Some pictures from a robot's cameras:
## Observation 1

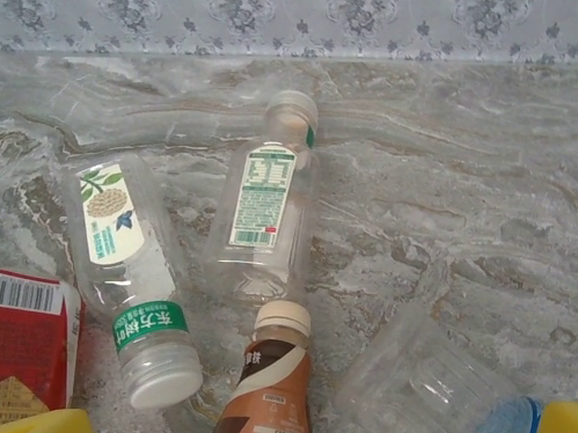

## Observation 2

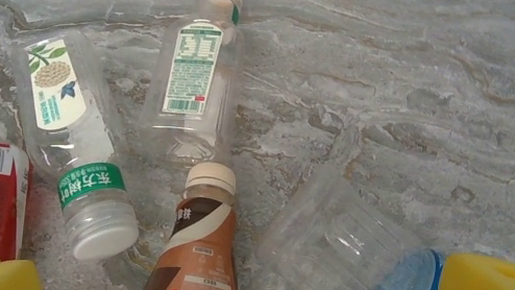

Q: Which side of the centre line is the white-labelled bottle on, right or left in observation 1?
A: Left.
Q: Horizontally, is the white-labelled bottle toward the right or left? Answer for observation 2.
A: Left.
